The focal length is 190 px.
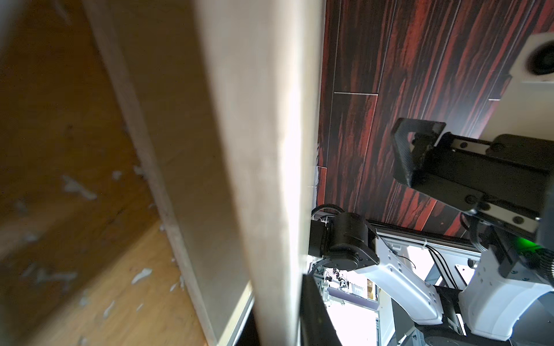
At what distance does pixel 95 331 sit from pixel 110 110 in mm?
84

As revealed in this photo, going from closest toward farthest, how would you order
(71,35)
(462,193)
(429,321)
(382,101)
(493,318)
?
(71,35)
(462,193)
(493,318)
(429,321)
(382,101)

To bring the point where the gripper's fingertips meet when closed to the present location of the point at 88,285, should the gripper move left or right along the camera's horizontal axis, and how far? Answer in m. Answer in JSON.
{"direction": "left", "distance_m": 0.076}

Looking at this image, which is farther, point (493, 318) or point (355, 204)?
point (355, 204)

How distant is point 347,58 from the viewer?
48.5 cm

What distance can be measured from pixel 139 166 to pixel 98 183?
1.6 centimetres

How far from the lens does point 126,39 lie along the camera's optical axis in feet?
0.239

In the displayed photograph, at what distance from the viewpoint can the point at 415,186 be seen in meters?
0.205

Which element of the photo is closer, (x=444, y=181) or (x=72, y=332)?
(x=72, y=332)

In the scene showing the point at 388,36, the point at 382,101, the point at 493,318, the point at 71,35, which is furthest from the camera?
the point at 382,101

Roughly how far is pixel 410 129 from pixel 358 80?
386 millimetres

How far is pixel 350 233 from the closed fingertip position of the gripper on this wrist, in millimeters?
268

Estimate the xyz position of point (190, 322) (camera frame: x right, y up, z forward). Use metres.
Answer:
(-0.066, -0.097, 0.136)

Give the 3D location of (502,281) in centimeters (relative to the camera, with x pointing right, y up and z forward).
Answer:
(29.8, -13.5, 26.2)

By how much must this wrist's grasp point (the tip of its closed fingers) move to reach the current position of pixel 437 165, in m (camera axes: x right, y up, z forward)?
(0.158, 0.059, 0.104)

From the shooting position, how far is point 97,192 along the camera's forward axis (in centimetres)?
7.3

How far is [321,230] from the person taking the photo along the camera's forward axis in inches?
14.35

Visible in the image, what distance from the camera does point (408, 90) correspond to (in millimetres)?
472

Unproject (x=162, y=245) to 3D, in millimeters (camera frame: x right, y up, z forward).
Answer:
(-65, -36, 105)

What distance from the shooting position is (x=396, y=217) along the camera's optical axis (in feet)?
2.288

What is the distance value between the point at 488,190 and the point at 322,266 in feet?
0.892

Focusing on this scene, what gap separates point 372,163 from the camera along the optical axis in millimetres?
616

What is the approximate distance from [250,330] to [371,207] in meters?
0.725

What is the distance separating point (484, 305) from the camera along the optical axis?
30.3 centimetres

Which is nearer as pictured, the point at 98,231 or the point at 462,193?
the point at 98,231

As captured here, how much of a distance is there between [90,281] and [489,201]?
276 mm

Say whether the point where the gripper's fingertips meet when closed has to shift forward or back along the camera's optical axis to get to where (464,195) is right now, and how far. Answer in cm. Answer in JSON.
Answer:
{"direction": "forward", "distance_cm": 8.4}
